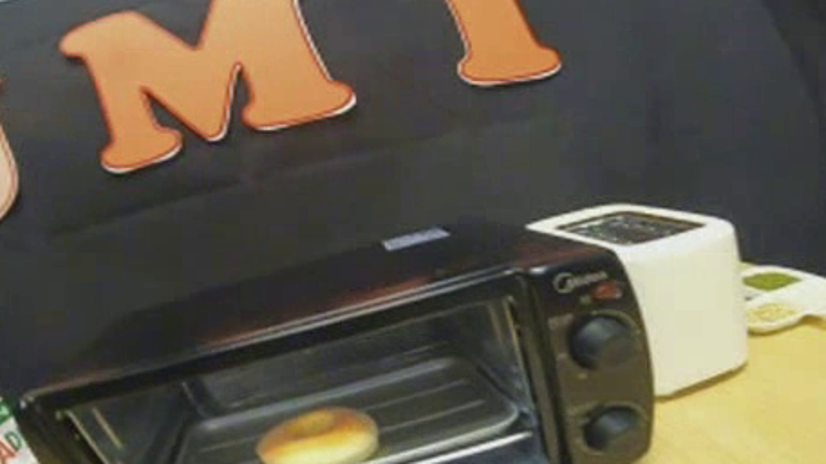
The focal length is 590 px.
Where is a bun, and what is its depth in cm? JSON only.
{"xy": [322, 437], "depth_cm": 38.0}
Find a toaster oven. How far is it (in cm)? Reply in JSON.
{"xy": [371, 329], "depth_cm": 31.1}
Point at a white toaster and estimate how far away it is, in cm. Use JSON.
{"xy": [676, 248], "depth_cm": 40.0}
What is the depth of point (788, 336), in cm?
46.1
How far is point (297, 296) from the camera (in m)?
0.382
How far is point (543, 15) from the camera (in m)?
0.696
